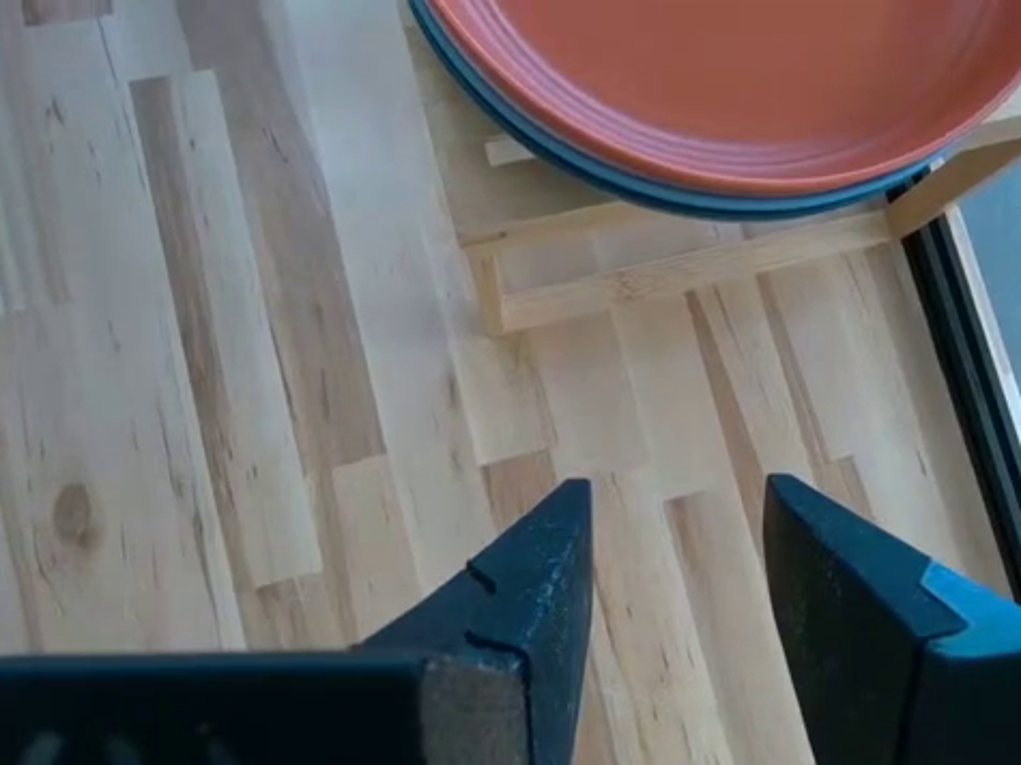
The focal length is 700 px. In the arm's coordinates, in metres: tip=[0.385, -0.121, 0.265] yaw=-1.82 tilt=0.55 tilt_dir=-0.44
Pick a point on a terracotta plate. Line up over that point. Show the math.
Terracotta plate: pixel (746, 97)
Going straight down, the gripper lands at: (577, 511)
Gap right in the picture ≈ 0.034 m
Gap up in the picture ≈ 0.115 m
Picture right, in the arm's axes = (cos(yaw), sin(yaw)) = (cos(-1.82), sin(-1.82)) = (-0.247, -0.969)
Picture up, in the arm's axes = (-sin(yaw), cos(yaw)) = (0.969, -0.247)
Move = gap right × picture right + gap up × picture up = 0.034 × (-0.247, -0.969) + 0.115 × (0.969, -0.247) = (0.103, -0.061) m
New position = tip + move = (0.385, -0.121) + (0.103, -0.061) = (0.488, -0.182) m
Distance to move = √(0.103² + (-0.061)²) = 0.120 m
Lined up already (within 0.02 m)? 0.120 ≥ 0.02, so no
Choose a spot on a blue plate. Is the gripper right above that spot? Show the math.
Blue plate: pixel (628, 185)
Going straight down, the gripper lands at: (577, 511)
Gap right in the picture ≈ -0.001 m
Gap up in the picture ≈ 0.083 m
Picture right, in the arm's axes = (cos(yaw), sin(yaw)) = (cos(-1.82), sin(-1.82)) = (-0.247, -0.969)
Picture up, in the arm's axes = (-sin(yaw), cos(yaw)) = (0.969, -0.247)
Move = gap right × picture right + gap up × picture up = -0.001 × (-0.247, -0.969) + 0.083 × (0.969, -0.247) = (0.081, -0.020) m
New position = tip + move = (0.385, -0.121) + (0.081, -0.020) = (0.466, -0.141) m
Distance to move = √(0.081² + (-0.020)²) = 0.083 m
Lined up (within 0.02 m)? 0.083 ≥ 0.02, so no
